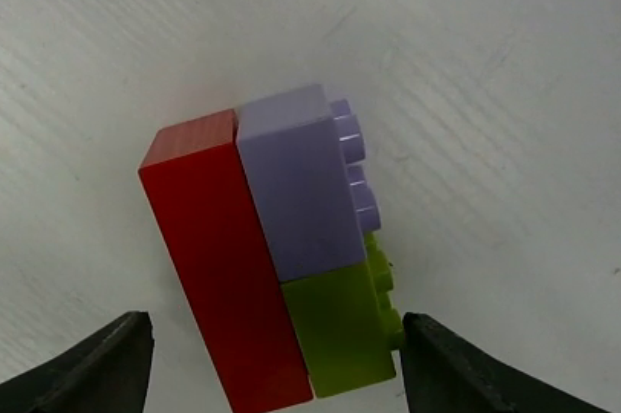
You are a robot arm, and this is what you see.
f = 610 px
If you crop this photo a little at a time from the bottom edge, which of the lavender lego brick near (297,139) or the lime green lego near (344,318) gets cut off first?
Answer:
the lime green lego
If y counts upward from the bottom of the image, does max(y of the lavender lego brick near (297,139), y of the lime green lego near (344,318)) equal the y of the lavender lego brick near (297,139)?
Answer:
yes
